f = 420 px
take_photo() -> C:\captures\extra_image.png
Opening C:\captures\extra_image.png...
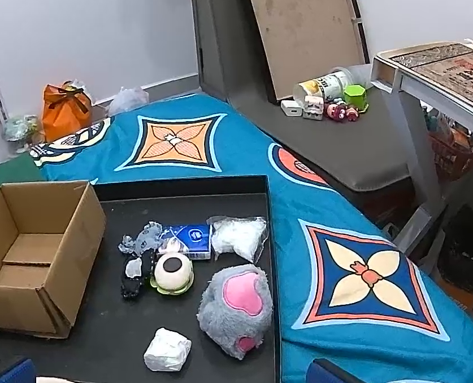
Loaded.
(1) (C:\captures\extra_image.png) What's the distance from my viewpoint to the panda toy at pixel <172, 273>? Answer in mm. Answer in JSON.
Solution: {"estimate_mm": 497}
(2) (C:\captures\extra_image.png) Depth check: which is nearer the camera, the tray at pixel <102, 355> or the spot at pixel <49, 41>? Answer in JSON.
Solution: {"estimate": "tray at pixel <102, 355>"}
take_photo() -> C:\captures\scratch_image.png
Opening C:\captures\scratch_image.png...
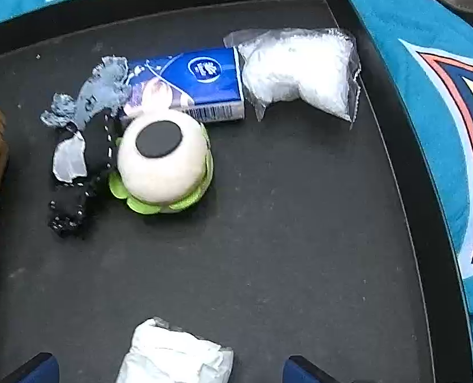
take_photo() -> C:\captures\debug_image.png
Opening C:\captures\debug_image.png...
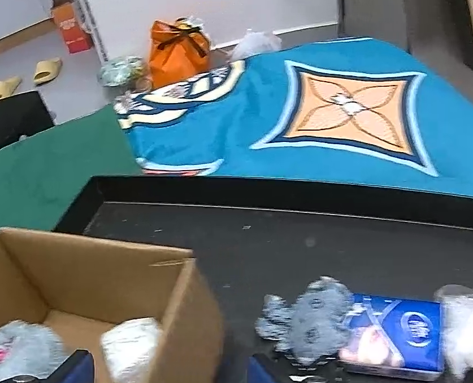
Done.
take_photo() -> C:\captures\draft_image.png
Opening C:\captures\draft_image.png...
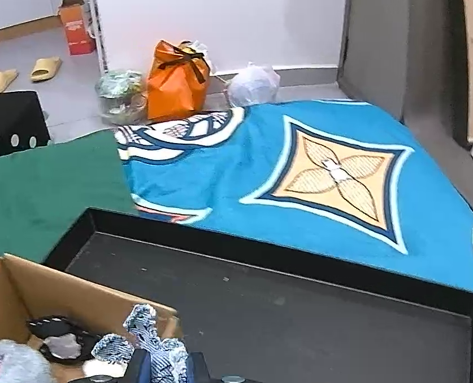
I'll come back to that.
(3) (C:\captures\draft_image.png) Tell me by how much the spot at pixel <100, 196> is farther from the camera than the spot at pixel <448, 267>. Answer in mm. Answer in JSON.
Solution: {"estimate_mm": 81}
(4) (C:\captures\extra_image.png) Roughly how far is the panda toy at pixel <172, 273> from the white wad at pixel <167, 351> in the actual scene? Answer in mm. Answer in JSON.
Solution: {"estimate_mm": 111}
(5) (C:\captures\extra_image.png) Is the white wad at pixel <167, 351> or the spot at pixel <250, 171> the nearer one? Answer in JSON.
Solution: {"estimate": "white wad at pixel <167, 351>"}
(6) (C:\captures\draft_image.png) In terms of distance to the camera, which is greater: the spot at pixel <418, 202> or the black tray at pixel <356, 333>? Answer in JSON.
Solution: {"estimate": "spot at pixel <418, 202>"}
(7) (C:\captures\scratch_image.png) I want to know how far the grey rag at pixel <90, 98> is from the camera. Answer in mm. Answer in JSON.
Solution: {"estimate_mm": 237}
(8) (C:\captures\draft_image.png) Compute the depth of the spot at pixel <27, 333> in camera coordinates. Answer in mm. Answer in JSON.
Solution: {"estimate_mm": 308}
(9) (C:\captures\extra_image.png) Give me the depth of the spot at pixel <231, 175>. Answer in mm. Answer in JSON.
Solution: {"estimate_mm": 698}
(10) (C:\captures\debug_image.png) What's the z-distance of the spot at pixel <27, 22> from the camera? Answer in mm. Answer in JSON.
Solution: {"estimate_mm": 2195}
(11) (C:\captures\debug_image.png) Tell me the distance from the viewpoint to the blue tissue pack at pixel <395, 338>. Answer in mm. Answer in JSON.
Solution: {"estimate_mm": 241}
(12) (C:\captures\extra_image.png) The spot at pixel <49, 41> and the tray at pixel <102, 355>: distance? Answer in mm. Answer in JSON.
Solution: {"estimate_mm": 1453}
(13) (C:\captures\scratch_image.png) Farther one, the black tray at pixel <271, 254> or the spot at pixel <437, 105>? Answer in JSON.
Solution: {"estimate": "spot at pixel <437, 105>"}
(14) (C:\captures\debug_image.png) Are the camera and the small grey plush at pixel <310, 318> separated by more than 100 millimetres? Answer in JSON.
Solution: {"estimate": true}
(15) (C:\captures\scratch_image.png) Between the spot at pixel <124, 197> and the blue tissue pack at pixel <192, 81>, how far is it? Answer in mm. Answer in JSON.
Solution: {"estimate_mm": 80}
